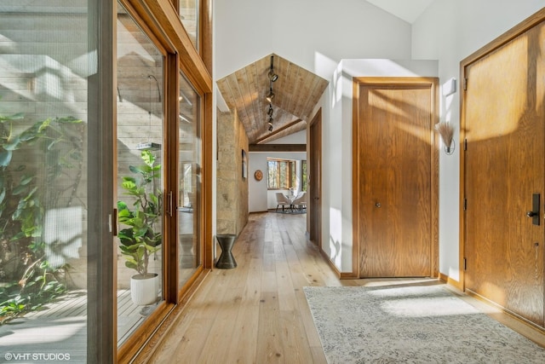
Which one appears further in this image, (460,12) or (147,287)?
(460,12)

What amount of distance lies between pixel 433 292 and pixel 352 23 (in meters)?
3.46

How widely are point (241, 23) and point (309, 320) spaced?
373 cm

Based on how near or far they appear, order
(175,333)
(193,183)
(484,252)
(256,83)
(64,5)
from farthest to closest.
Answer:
(256,83) > (193,183) > (484,252) > (175,333) > (64,5)

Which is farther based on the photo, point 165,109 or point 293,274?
point 293,274

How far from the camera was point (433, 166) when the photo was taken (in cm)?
353

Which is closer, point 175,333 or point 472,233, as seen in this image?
point 175,333

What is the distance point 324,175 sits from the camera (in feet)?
15.1

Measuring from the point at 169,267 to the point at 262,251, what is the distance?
8.57ft

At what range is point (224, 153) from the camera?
19.0 ft

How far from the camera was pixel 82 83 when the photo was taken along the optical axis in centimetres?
130

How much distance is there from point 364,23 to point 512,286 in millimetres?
3502

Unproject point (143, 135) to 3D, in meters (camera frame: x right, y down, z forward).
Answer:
(-0.88, -0.32, 2.14)

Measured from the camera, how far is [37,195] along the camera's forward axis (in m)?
1.06

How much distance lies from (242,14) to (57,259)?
13.1 ft

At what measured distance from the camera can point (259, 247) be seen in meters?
5.36

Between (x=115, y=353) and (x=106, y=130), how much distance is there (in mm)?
1080

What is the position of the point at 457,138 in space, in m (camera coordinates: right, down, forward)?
(1.89, -0.44, 3.21)

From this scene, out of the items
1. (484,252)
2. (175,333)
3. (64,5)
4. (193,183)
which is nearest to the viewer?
(64,5)

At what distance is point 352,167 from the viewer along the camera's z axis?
11.6 feet

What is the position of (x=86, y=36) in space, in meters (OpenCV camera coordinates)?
(-0.78, -0.61, 1.32)

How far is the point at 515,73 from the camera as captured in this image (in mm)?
2510

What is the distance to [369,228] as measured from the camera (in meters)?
3.53
